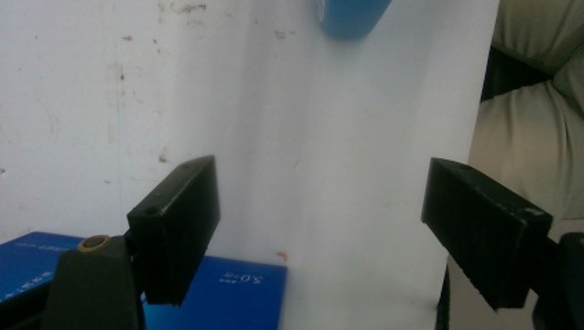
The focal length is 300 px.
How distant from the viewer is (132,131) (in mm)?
257

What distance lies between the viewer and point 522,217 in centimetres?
6.5

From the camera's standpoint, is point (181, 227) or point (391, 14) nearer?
point (181, 227)

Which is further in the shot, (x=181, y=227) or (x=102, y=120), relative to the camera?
(x=102, y=120)

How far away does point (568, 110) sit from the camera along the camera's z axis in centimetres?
35.6

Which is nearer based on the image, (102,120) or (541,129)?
(102,120)

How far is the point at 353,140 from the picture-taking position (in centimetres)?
24.7

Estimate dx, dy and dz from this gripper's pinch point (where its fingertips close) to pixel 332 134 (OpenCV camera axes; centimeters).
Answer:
(2.4, -3.3, 13.3)

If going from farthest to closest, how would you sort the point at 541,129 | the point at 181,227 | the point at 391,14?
the point at 541,129, the point at 391,14, the point at 181,227

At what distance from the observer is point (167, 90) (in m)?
0.25

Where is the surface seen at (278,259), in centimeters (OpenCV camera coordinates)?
(-1.2, 8.5, 27.0)

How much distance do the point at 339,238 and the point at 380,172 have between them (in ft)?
0.22

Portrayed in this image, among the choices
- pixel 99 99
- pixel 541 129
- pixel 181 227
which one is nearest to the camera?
pixel 181 227

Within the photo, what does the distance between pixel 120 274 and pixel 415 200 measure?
0.24m

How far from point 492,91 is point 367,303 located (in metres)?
0.39

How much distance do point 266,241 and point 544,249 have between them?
8.75 inches

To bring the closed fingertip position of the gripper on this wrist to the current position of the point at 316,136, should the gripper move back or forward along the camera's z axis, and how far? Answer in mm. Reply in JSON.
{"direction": "forward", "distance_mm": 134}

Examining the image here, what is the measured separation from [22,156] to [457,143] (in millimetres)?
380

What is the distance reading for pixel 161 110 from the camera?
0.25 m

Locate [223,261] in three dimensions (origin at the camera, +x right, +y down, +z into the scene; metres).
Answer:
(-0.061, 0.086, 0.267)

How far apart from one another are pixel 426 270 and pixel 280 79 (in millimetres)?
209

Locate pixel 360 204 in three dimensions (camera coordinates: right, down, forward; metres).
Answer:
(0.058, 0.033, 0.256)

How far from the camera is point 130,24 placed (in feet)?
0.79

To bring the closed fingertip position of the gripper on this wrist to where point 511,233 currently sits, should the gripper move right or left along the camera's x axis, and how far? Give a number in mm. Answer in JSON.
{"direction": "right", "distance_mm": 40}

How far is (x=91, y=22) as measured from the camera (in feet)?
0.80

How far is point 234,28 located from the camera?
0.24 meters

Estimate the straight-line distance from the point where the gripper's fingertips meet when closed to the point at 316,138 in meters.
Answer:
0.14
